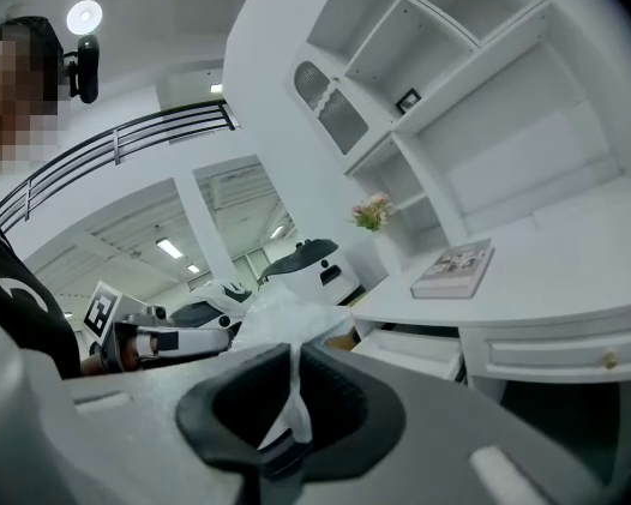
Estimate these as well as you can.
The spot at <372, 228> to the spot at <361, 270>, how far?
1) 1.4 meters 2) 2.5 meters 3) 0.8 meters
3
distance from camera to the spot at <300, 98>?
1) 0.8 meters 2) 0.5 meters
1
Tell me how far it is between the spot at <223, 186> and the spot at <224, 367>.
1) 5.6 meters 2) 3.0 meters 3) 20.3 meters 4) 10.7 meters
2
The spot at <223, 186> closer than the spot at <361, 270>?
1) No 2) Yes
1
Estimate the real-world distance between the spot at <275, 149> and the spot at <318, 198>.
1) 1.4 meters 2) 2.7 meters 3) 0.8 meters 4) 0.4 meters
3
